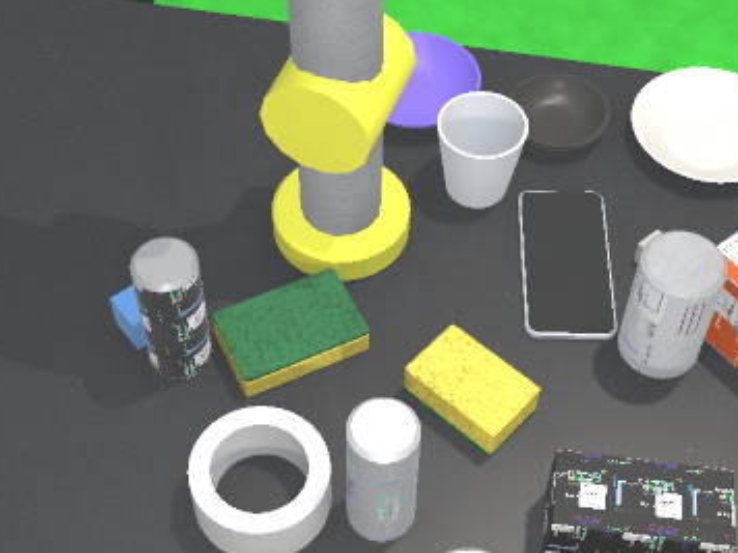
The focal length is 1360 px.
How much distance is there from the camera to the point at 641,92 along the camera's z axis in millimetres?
1301

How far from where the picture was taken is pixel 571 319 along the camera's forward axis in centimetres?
116.3

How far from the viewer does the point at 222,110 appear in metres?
1.31

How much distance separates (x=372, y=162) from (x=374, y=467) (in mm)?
285

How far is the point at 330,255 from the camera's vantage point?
46.00 inches

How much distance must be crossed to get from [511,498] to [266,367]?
222 millimetres

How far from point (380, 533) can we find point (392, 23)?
39.7 cm

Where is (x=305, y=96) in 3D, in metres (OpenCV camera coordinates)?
(-0.048, -0.137, 1.026)

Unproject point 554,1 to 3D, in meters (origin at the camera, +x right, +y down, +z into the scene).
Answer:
(0.324, -0.482, 2.384)

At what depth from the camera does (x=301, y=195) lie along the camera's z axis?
1.18 metres

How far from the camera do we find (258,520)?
1006mm

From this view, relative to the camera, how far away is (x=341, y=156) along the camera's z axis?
106.6cm

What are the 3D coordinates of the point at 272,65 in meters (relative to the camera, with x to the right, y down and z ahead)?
(-0.096, -0.212, 1.352)

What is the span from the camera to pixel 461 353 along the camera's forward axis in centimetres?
110.8

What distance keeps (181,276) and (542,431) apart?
0.32 meters

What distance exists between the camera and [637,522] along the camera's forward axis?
984 millimetres
